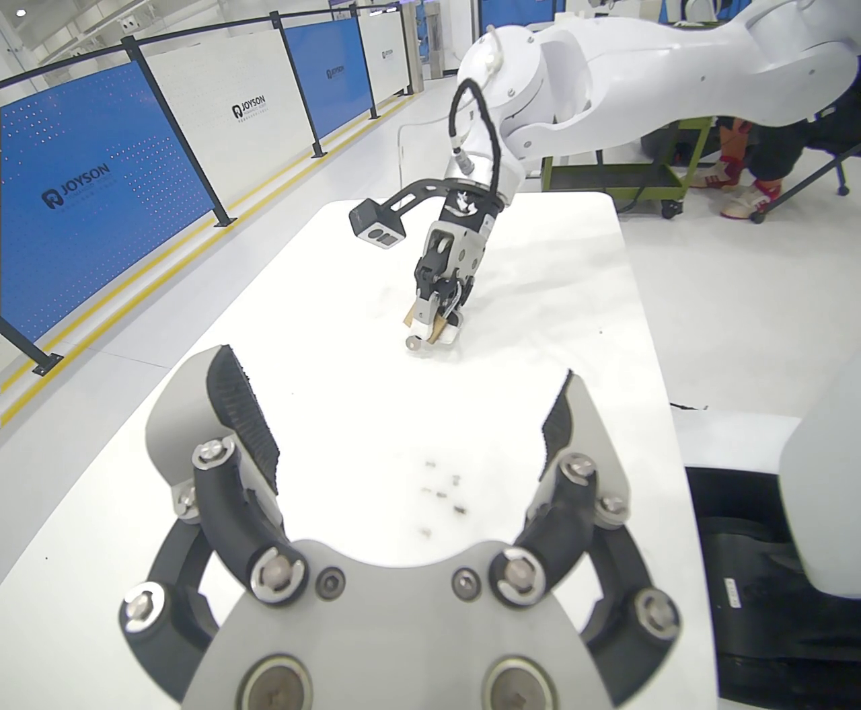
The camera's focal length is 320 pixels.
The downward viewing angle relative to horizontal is 47°.
